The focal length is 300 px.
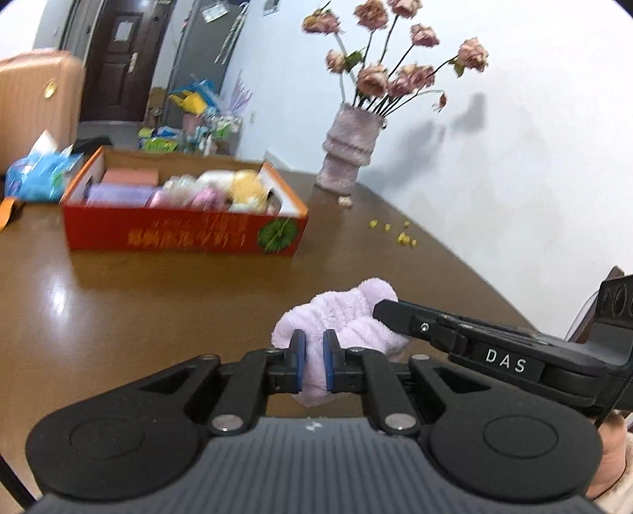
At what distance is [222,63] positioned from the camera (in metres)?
2.391

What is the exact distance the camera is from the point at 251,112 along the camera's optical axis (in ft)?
6.128

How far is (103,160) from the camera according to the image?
1.312ft

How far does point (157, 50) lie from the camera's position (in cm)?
304.3

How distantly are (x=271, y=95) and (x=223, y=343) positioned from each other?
1782 millimetres

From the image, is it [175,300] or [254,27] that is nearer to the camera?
[175,300]

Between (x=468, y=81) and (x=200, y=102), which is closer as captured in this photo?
(x=468, y=81)

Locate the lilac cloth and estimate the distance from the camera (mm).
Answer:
(345, 316), 172 mm

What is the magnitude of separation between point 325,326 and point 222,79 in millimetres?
3186

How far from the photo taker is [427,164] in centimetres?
77.7

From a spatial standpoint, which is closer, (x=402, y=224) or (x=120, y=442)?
(x=120, y=442)

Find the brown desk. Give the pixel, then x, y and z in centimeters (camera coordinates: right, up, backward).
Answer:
[118,309], at (-19.7, -4.6, -24.6)

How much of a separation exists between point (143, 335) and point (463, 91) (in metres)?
0.884

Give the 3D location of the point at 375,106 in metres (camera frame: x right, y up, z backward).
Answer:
(0.151, 0.397, -0.660)

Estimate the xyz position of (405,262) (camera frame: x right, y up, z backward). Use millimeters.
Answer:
(176, 3, -561)

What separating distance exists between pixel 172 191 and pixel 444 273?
0.535 m

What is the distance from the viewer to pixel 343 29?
1.026m

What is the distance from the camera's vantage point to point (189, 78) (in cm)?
232.2

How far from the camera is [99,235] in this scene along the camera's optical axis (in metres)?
0.282
